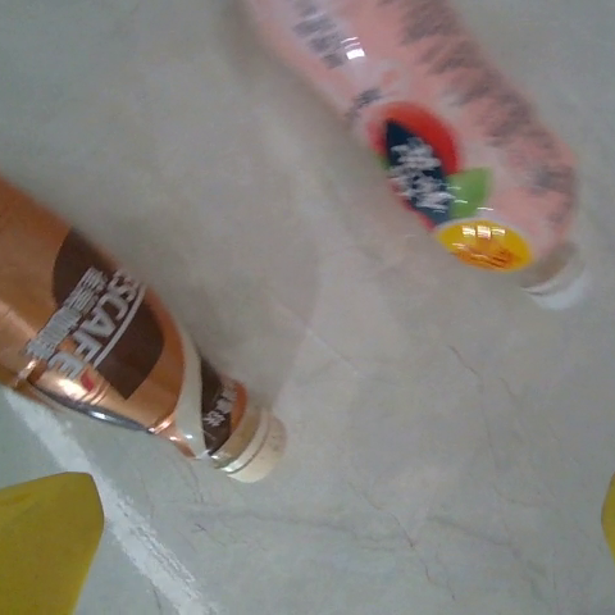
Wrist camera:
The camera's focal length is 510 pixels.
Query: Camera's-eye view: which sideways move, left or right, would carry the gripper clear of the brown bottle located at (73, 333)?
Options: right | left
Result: right
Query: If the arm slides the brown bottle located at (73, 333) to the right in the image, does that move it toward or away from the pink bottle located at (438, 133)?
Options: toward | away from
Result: toward
